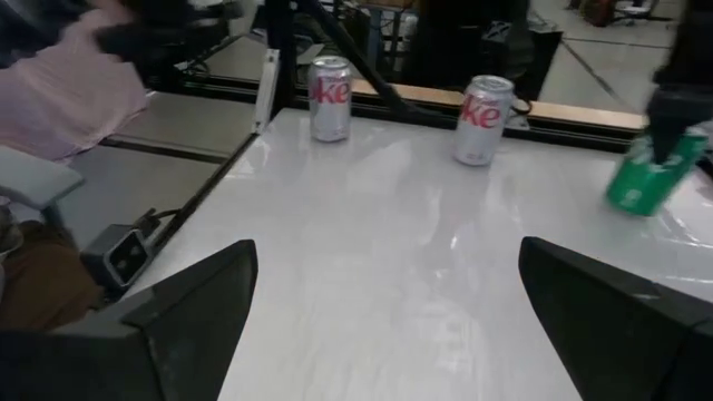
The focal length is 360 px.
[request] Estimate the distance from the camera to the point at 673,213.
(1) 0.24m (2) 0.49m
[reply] 2
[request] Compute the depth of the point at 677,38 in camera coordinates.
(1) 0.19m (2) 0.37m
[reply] 2
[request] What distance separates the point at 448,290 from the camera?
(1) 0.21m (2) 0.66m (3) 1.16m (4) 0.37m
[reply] 4
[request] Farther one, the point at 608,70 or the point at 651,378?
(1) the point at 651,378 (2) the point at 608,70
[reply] 2
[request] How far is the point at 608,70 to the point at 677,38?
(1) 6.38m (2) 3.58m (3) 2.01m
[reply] 2
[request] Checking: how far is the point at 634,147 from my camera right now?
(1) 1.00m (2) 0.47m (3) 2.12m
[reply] 2
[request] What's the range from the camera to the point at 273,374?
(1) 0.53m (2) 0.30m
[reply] 2
